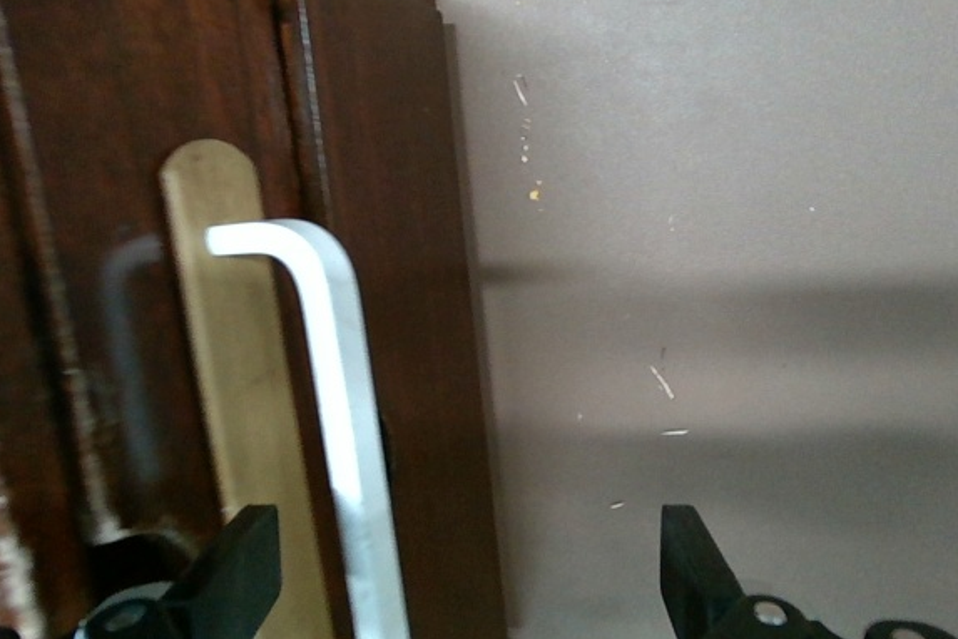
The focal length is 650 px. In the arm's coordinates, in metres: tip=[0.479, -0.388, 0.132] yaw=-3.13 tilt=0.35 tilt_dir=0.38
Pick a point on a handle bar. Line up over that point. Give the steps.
Handle bar: pixel (341, 400)
Going straight down, the gripper lands at: (591, 347)
Gap right in the image: about -0.026 m
Gap up in the image: about 0.034 m (as if seen from straight overhead; perspective puts the point's pixel below the landing spot)
Image right, in the arm's axes = (cos(yaw), sin(yaw)) = (cos(-3.13), sin(-3.13)) = (-1.000, -0.012)
Image up, in the arm's axes = (-sin(yaw), cos(yaw)) = (0.012, -1.000)
Move = gap right * image right + gap up * image up = -0.026 * (-1.000, -0.012) + 0.034 * (0.012, -1.000) = (0.026, -0.034) m
Target = tip + move = (0.479, -0.388) + (0.026, -0.034) = (0.505, -0.422) m
Distance to move = sqrt(0.026^2 + (-0.034)^2) = 0.043 m
Already lined up (within 0.02 m)? 0.043 >= 0.02, so no
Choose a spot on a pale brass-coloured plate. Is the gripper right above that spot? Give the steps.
Pale brass-coloured plate: pixel (223, 370)
Going straight down, the gripper lands at: (591, 347)
Gap right in the image: about -0.056 m
Gap up in the image: about 0.041 m (as if seen from straight overhead; perspective puts the point's pixel below the landing spot)
Image right, in the arm's axes = (cos(yaw), sin(yaw)) = (cos(-3.13), sin(-3.13)) = (-1.000, -0.012)
Image up, in the arm's axes = (-sin(yaw), cos(yaw)) = (0.012, -1.000)
Move = gap right * image right + gap up * image up = -0.056 * (-1.000, -0.012) + 0.041 * (0.012, -1.000) = (0.056, -0.040) m
Target = tip + move = (0.479, -0.388) + (0.056, -0.040) = (0.535, -0.428) m
Distance to move = sqrt(0.056^2 + (-0.040)^2) = 0.069 m
Lined up (within 0.02 m)? 0.069 >= 0.02, so no
